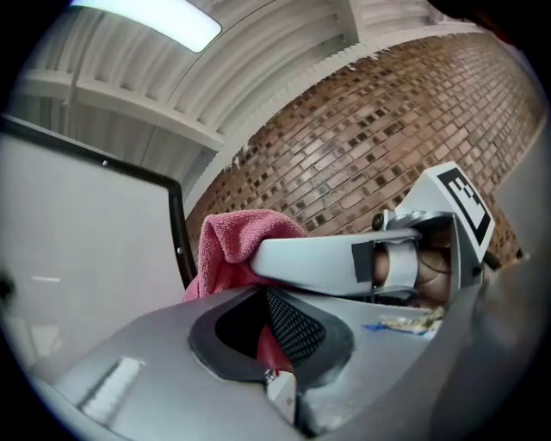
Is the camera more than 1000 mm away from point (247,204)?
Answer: no
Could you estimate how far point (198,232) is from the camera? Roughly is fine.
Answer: 1131 mm
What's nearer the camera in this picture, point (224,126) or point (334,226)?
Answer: point (334,226)
